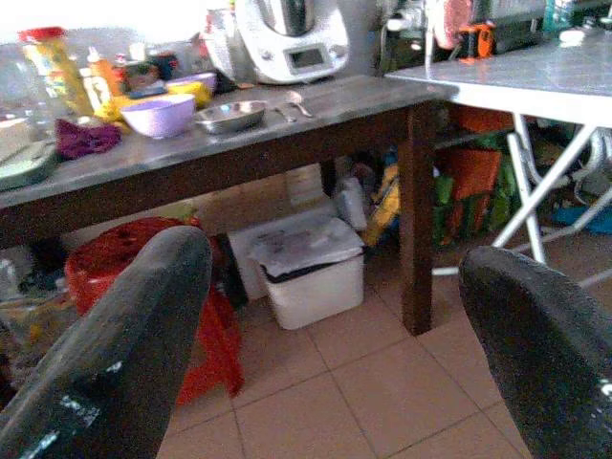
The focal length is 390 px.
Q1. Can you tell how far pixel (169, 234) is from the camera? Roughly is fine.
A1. It's 0.09 m away.

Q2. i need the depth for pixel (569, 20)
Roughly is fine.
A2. Maybe 1.13 m.

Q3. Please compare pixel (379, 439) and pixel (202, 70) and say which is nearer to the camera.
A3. I'd say pixel (379, 439).

